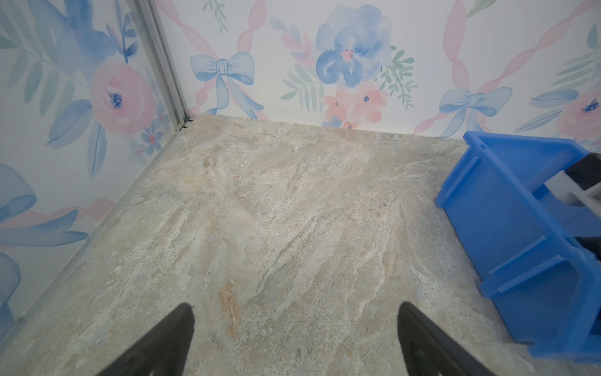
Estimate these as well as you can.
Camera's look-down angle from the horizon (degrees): 45
